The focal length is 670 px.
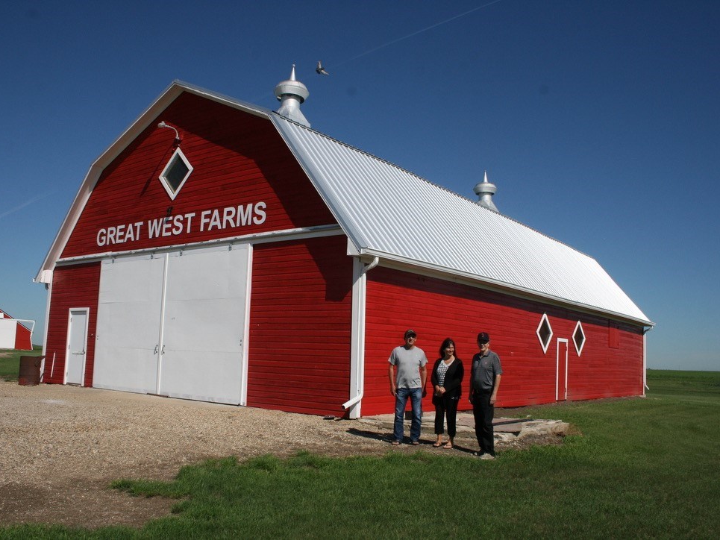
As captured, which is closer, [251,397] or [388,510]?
[388,510]

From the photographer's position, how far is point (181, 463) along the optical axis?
26.6ft

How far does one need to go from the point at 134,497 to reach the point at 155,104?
1256cm

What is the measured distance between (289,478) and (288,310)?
656 centimetres

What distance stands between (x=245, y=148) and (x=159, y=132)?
3.51 m

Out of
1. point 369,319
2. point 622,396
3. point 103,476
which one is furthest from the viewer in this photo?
point 622,396

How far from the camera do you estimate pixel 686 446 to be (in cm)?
1155

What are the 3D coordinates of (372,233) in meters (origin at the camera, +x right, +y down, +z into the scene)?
(0.25, -0.71, 13.19)

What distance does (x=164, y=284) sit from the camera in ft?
53.5

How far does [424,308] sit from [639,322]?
17.6 metres

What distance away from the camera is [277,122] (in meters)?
14.5

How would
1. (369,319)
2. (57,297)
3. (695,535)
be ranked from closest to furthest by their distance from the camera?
(695,535)
(369,319)
(57,297)

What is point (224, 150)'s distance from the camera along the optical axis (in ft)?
51.3

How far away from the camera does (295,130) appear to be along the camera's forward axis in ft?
49.2

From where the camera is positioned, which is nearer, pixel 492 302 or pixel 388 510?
pixel 388 510

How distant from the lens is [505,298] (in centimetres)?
1807

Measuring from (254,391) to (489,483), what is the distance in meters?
7.43

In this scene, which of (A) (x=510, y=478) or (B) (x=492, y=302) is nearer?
(A) (x=510, y=478)

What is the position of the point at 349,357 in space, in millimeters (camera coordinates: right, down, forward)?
(-197, 1658, 12743)

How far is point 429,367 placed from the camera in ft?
47.5

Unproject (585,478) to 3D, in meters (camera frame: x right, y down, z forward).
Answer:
(2.72, 2.51, 8.12)

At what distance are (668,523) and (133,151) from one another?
1579 centimetres

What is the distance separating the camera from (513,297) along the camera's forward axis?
1861cm
